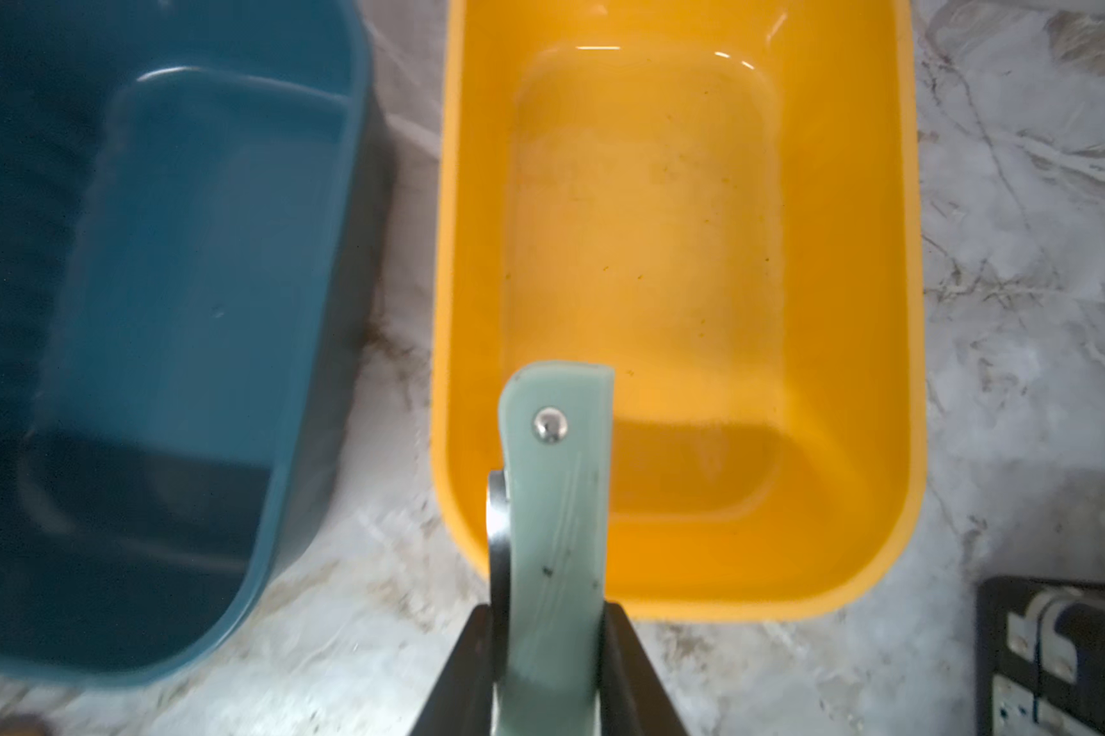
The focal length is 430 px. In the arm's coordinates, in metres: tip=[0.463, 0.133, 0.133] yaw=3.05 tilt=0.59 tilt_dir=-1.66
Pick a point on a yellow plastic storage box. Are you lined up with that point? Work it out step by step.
Yellow plastic storage box: at (900, 333)
Going straight down, the gripper lands at: (550, 627)
Error right in the picture ~ 0.119 m
Error up in the picture ~ 0.073 m
Picture right, in the arm's axes = (cos(yaw), sin(yaw)) = (cos(3.05), sin(3.05)) = (-0.996, 0.091)
Picture up, in the arm's axes = (-sin(yaw), cos(yaw)) = (-0.091, -0.996)
Move = error right * picture right + error up * picture up = 0.119 * (-0.996, 0.091) + 0.073 * (-0.091, -0.996) = (-0.125, -0.062) m
New position = tip + move = (0.463, 0.133) + (-0.125, -0.062) = (0.338, 0.071) m
Distance to move = sqrt((-0.125)**2 + (-0.062)**2) = 0.140 m
Lined up (within 0.02 m)? 0.140 >= 0.02, so no
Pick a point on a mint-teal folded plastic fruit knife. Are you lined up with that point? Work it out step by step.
Mint-teal folded plastic fruit knife: at (551, 506)
Going straight down, the gripper lands at: (550, 627)
Error right in the picture ~ 0.000 m
Error up in the picture ~ 0.026 m
Picture right, in the arm's axes = (cos(yaw), sin(yaw)) = (cos(3.05), sin(3.05)) = (-0.996, 0.091)
Picture up, in the arm's axes = (-sin(yaw), cos(yaw)) = (-0.091, -0.996)
Move = error right * picture right + error up * picture up = 0.000 * (-0.996, 0.091) + 0.026 * (-0.091, -0.996) = (-0.002, -0.026) m
New position = tip + move = (0.463, 0.133) + (-0.002, -0.026) = (0.461, 0.107) m
Distance to move = sqrt((-0.002)**2 + (-0.026)**2) = 0.026 m
Lined up (within 0.02 m)? 0.026 >= 0.02, so no
